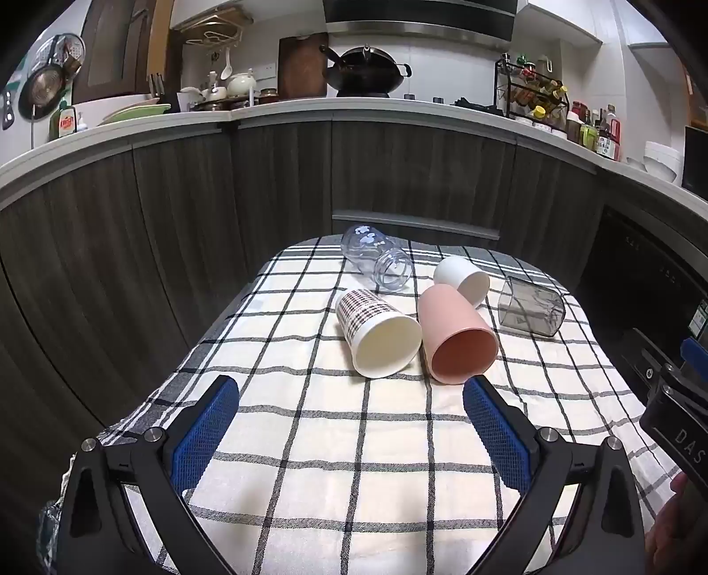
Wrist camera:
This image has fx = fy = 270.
> Identify the one closer to the camera: pixel <530, 351> or pixel <172, 240>.
pixel <530, 351>
> Is it pixel <468, 296> or pixel <426, 348> that's farther from the camera?
pixel <468, 296>
> Compute the depth of pixel <239, 376> in camera coordinates. In meters, please. Leave out the unit.
0.260
> Estimate the camera's range to pixel <337, 372>. In meters, please. Leave out the unit.
0.274
> Compute the depth of pixel <164, 436> in camera coordinates. In meters, please. Leave out the unit.
0.061
